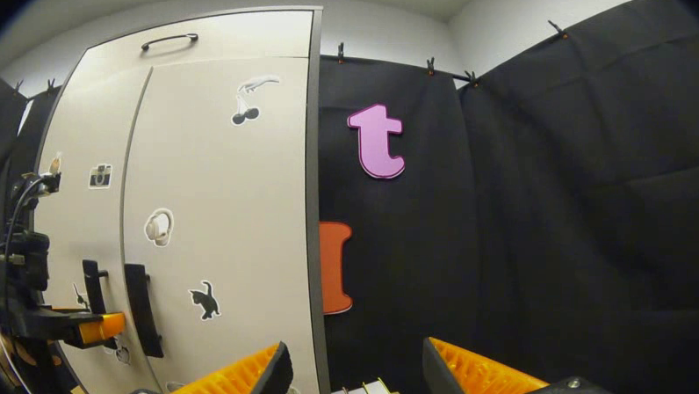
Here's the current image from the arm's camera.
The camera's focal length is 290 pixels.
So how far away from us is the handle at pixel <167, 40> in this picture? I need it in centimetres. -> 34.3
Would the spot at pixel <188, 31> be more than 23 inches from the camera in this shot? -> No
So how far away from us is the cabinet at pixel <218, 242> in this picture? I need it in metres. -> 0.314
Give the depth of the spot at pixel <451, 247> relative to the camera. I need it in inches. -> 33.3
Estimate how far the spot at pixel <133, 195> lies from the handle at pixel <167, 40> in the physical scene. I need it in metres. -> 0.323
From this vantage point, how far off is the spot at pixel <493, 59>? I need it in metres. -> 1.291
